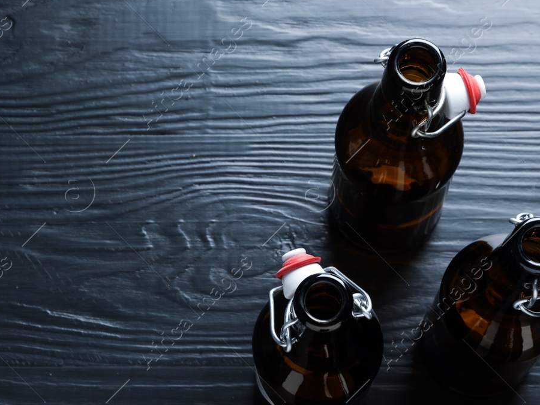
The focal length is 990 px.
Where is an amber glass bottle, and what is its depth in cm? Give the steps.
Pixel: (398, 152)
Edge pixels: (365, 248), (434, 45)
Size in the image = √((434 - 365)² + (248 - 45)²) = 214 px
Actual size ≈ 11.6 cm
Depth = focal length × actual size / size in the image = 990 × 11.6 / 214 = 53.7 cm
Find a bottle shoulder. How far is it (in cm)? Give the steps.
Pixel: (393, 145)
Edge pixels: (336, 123), (455, 169)
Size in the image = √((455 - 336)² + (169 - 123)²) = 128 px
Actual size ≈ 6.8 cm
Depth = focal length × actual size / size in the image = 990 × 6.8 / 128 = 52.6 cm
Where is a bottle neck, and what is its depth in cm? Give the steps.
Pixel: (408, 86)
Edge pixels: (386, 134), (428, 41)
Size in the image = √((428 - 386)² + (134 - 41)²) = 102 px
Actual size ≈ 5.2 cm
Depth = focal length × actual size / size in the image = 990 × 5.2 / 102 = 50.5 cm
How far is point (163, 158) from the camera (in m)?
0.643
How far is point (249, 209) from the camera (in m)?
0.634
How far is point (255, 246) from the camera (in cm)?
63.0
